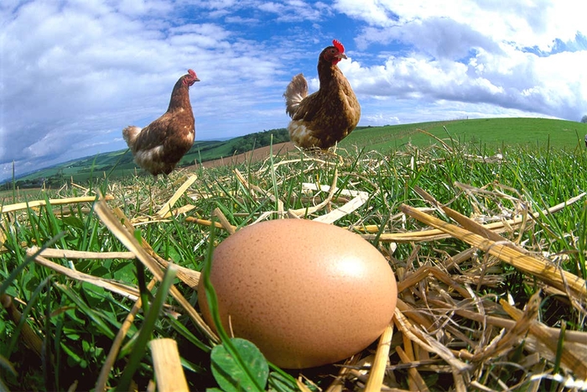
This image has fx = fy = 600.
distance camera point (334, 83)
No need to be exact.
approx. 197 cm
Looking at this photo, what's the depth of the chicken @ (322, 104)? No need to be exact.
approx. 200 cm
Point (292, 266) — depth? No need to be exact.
approx. 76 cm
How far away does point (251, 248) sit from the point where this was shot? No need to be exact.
approx. 77 cm
